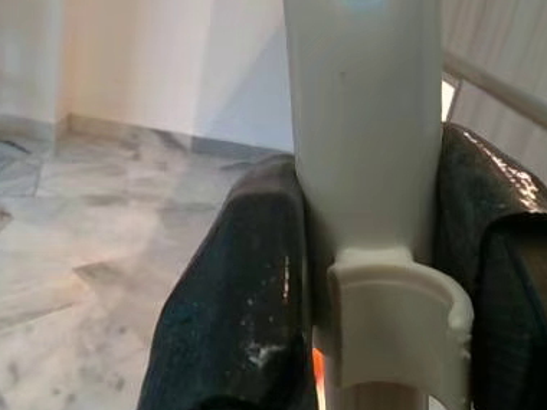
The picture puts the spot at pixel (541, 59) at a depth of 27.5 inches.
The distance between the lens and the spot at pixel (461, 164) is 2.9 inches.
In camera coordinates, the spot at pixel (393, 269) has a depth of 2.7 inches.
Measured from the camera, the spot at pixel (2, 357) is 52.1 inches away.
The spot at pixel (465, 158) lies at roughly 2.9 inches from the camera.
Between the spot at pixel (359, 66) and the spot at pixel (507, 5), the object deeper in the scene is the spot at pixel (507, 5).
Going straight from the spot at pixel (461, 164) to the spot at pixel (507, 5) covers 33.9 inches.
